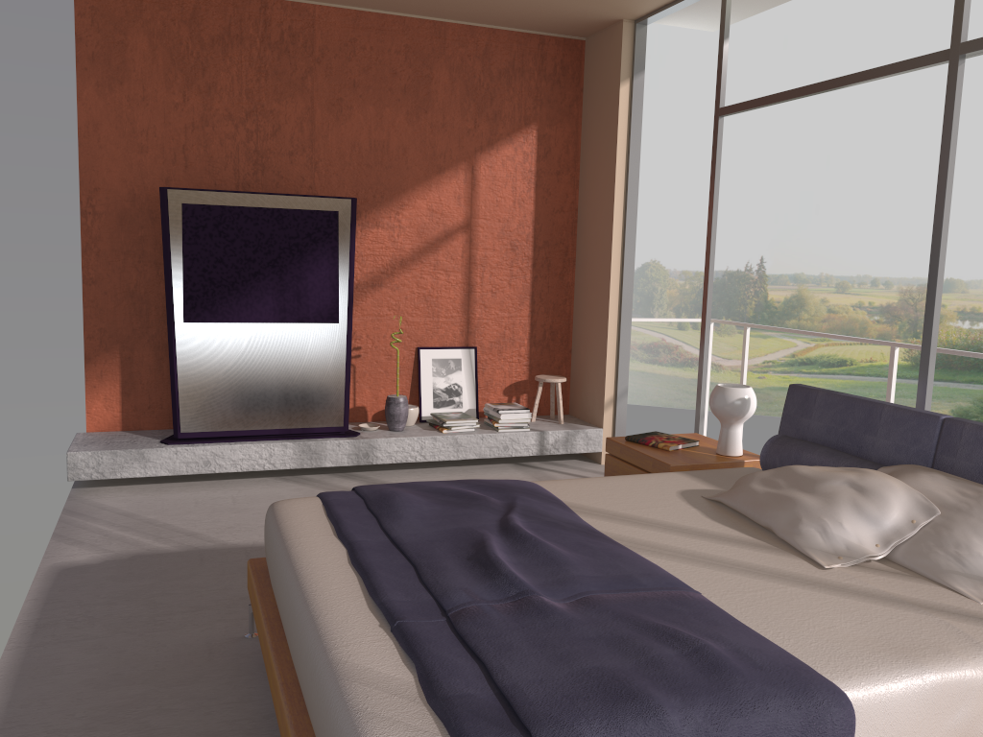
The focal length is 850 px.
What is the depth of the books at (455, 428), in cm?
608.6
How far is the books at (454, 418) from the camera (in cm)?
608.2
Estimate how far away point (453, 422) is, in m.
6.067
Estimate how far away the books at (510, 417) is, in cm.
619.7
